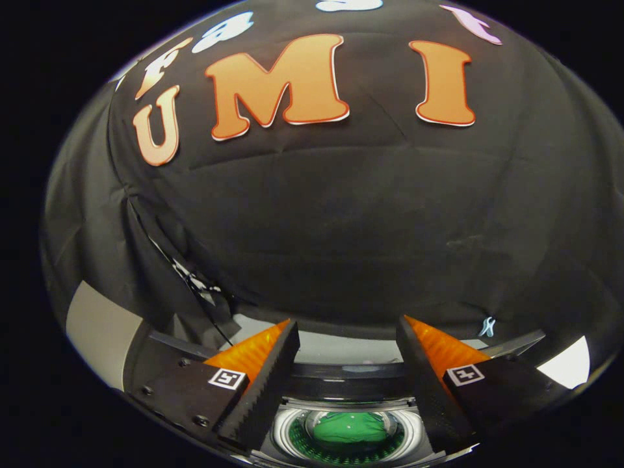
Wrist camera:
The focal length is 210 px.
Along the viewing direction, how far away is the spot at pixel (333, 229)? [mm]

635 mm

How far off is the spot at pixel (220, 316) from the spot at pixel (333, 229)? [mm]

1013 mm

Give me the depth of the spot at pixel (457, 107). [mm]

338 mm

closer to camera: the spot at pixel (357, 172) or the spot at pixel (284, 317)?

The spot at pixel (357, 172)

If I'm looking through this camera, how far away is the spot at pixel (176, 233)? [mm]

843 mm

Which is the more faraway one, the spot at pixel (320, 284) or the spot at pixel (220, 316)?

The spot at pixel (220, 316)

